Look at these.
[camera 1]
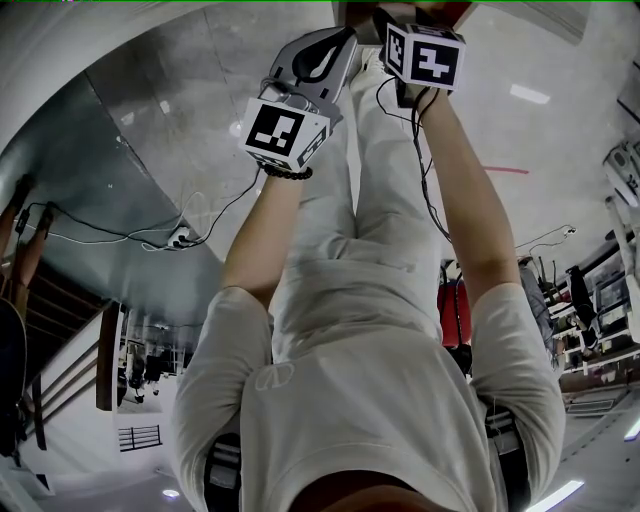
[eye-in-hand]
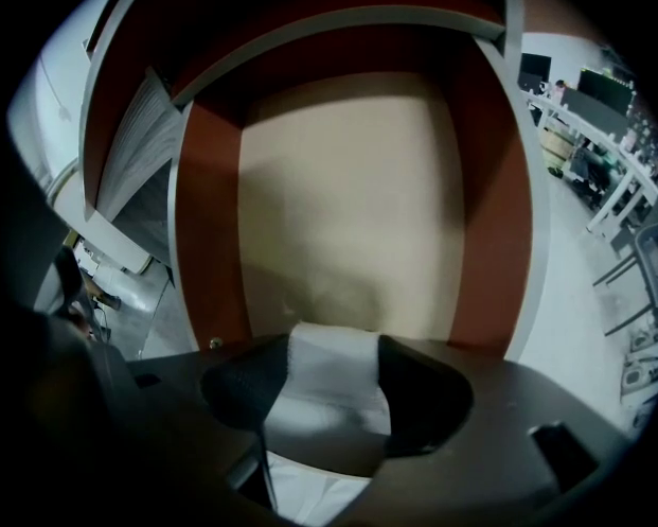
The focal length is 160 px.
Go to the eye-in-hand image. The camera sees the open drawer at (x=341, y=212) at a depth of 10.5 cm.
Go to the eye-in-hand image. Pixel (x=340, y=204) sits 10.4 cm from the camera.
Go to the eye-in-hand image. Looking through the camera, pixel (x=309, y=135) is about 10.0 cm away.
